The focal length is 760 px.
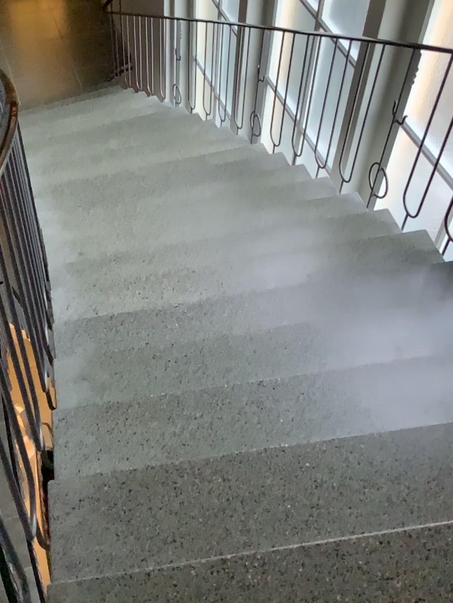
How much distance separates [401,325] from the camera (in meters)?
2.55

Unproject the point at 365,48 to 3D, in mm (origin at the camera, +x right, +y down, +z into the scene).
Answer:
(709, -1293, 3835)

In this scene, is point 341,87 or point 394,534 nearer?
point 394,534

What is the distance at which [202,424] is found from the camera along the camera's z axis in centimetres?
204

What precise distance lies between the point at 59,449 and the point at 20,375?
0.51m

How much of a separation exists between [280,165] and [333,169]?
0.50 metres

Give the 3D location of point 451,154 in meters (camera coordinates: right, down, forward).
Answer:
(1.06, -0.69, 3.58)

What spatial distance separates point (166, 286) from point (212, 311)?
35 cm

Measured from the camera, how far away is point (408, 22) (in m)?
3.72

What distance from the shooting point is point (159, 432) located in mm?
2021

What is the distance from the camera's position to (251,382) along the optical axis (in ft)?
7.37

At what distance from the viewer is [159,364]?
2398 mm

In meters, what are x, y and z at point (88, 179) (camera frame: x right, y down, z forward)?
(-0.88, -0.77, 4.73)

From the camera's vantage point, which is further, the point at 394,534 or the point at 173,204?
the point at 173,204

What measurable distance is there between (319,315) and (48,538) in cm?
133

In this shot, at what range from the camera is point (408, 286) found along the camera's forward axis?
2837 mm

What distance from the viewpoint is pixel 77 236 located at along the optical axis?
3744 mm

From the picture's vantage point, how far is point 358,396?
7.05 ft

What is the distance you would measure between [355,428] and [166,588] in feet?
2.57

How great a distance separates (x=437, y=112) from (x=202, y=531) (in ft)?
9.28
